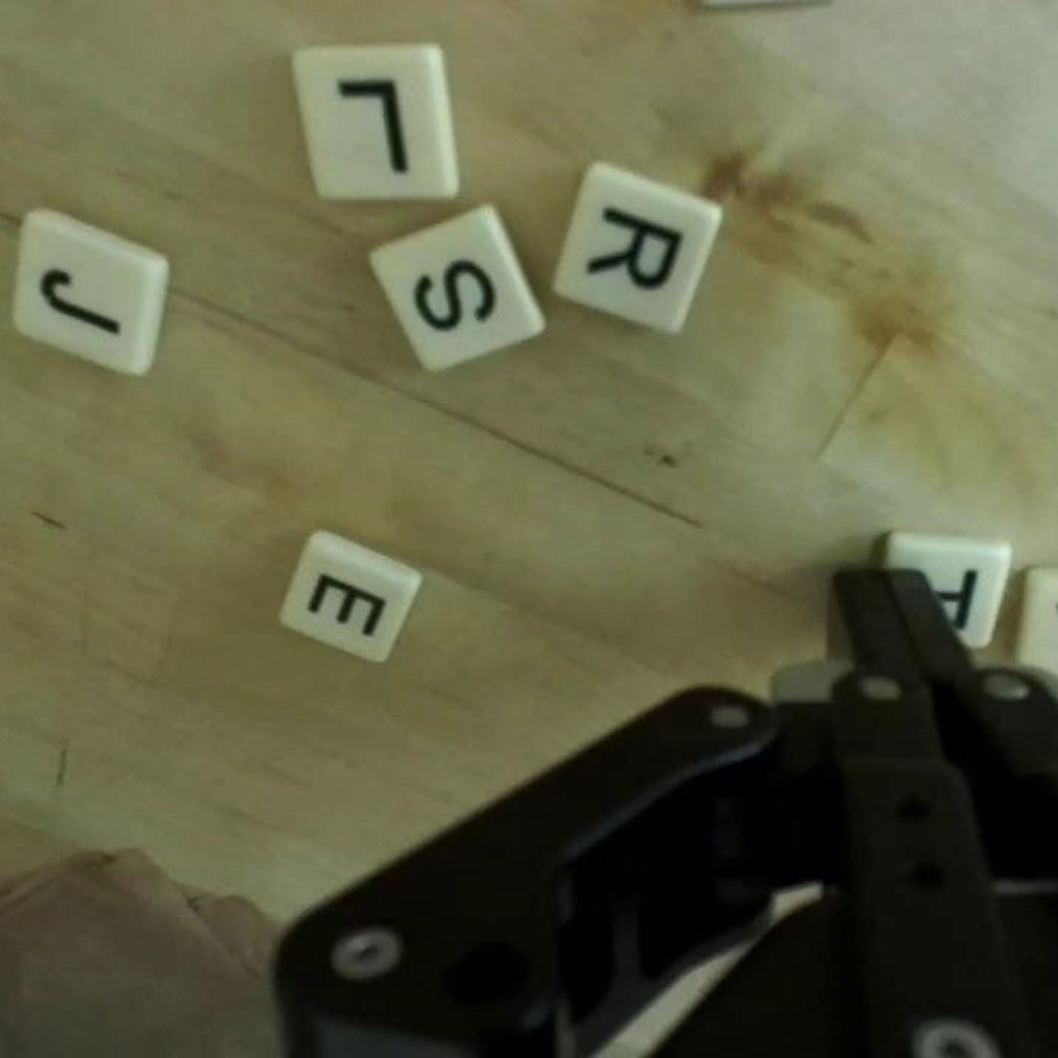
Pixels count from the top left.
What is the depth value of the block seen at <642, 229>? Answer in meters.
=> 0.144 meters
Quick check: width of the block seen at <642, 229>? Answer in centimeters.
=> 1.9 centimeters
